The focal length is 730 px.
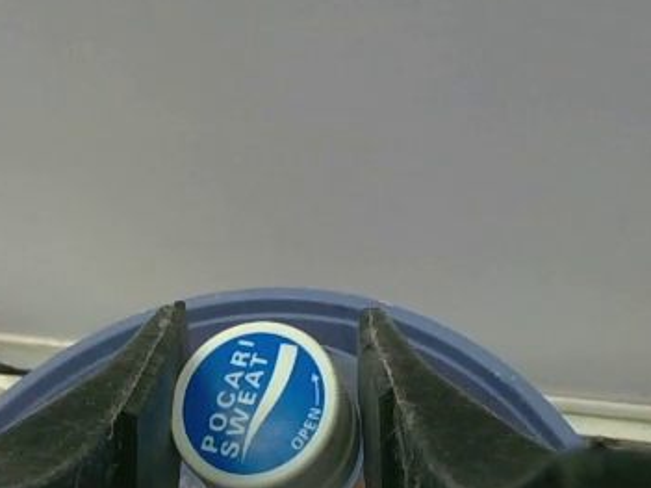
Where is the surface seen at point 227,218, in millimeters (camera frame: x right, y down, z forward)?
(-66, -17, 487)

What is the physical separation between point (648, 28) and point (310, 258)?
0.256 m

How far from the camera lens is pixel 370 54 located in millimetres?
370

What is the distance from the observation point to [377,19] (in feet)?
1.164

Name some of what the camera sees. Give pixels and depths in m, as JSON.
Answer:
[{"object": "Pocari Sweat bottle", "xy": [264, 409], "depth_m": 0.118}]

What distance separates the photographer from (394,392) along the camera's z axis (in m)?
0.102

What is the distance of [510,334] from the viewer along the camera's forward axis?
515 millimetres

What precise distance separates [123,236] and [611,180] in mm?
331

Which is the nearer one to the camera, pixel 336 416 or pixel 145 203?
pixel 336 416

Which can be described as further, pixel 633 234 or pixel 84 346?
pixel 633 234

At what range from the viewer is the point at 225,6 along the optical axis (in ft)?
1.200

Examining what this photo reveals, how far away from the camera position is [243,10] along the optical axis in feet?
1.199

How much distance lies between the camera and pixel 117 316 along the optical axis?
0.612 metres

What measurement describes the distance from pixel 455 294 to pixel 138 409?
1.349ft

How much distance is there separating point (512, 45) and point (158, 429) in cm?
28.6

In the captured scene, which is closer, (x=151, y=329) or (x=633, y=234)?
(x=151, y=329)

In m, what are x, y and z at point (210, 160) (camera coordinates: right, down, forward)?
(-0.072, -0.052, 0.450)

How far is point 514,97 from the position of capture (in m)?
0.371
